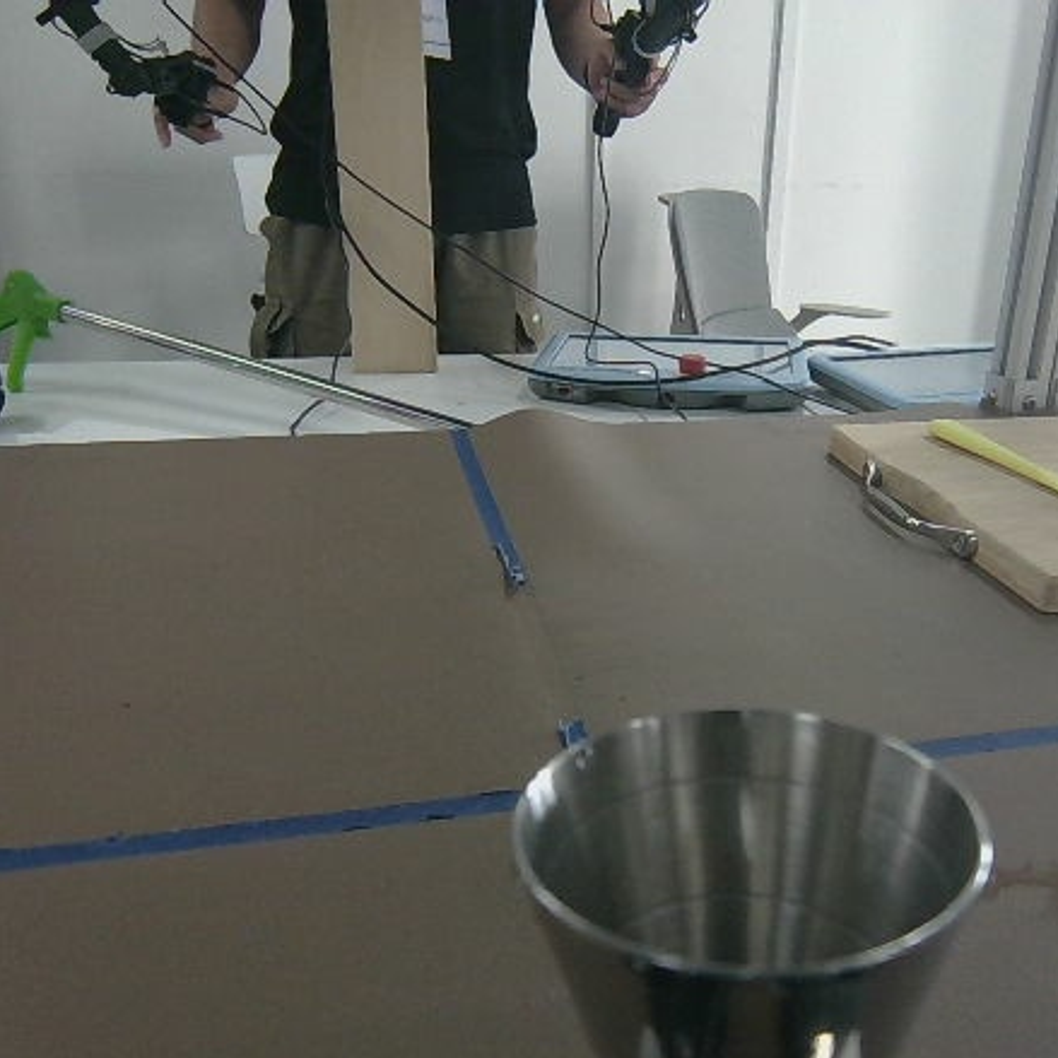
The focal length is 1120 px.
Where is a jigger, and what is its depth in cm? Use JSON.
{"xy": [750, 880], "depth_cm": 19.3}
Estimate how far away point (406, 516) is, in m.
0.555
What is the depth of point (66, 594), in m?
0.461
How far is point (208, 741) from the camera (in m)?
0.363
